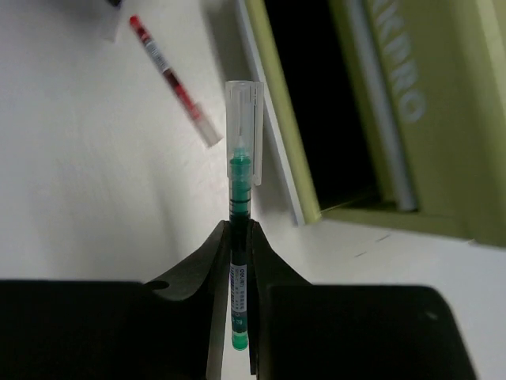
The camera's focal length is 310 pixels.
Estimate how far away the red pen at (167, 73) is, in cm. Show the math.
Actual size ≈ 14.1 cm
Edge pixels: (130, 19), (216, 143)
Size in pixels = √((216 - 130)² + (143 - 19)²) = 151 px
Distance = focal length · actual size / size in pixels = 310 · 14.1 / 151 = 28.9 cm
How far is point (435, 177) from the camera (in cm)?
17.8
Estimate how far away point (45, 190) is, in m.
0.277
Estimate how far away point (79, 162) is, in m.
0.284
